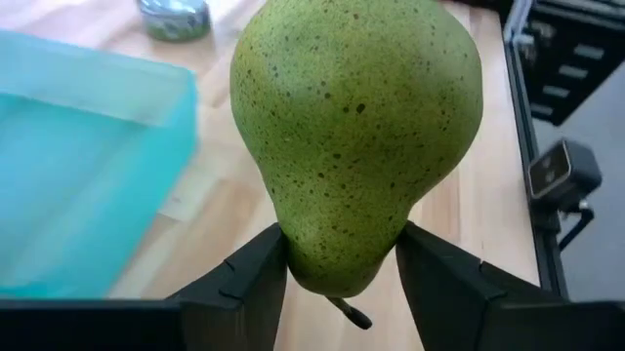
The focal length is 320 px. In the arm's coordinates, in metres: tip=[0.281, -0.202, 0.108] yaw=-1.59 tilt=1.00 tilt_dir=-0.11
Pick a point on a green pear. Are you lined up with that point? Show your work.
Green pear: at (356, 69)
Spot straight below the gripper: (344, 233)
Offset right in the image ~ -0.009 m (as if seen from straight overhead; perspective puts the point's pixel right of the landing spot)
Offset up in the image ~ 0.008 m
Image right, in the arm's axes = (cos(yaw), sin(yaw)) = (cos(-1.59), sin(-1.59)) = (-0.019, -1.000)
Image up, in the arm's axes = (-sin(yaw), cos(yaw)) = (1.000, -0.019)
Move = offset right * image right + offset up * image up = -0.009 * (-0.019, -1.000) + 0.008 * (1.000, -0.019) = (0.008, 0.009) m
New position = tip + move = (0.281, -0.202) + (0.008, 0.009) = (0.289, -0.193) m
Length of the move = sqrt(0.008**2 + 0.009**2) = 0.012 m
Lined up (within 0.02 m)? 0.012 < 0.02, so yes
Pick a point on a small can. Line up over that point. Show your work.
Small can: at (177, 19)
Spot straight below the gripper: (344, 233)
Offset right in the image ~ -0.164 m
Offset up in the image ~ 0.327 m
Image right, in the arm's axes = (cos(yaw), sin(yaw)) = (cos(-1.59), sin(-1.59)) = (-0.019, -1.000)
Image up, in the arm's axes = (-sin(yaw), cos(yaw)) = (1.000, -0.019)
Move = offset right * image right + offset up * image up = -0.164 * (-0.019, -1.000) + 0.327 * (1.000, -0.019) = (0.330, 0.158) m
New position = tip + move = (0.281, -0.202) + (0.330, 0.158) = (0.611, -0.044) m
Length of the move = sqrt(0.330**2 + 0.158**2) = 0.366 m
Lined up before the move (within 0.02 m)? 0.366 >= 0.02, so no
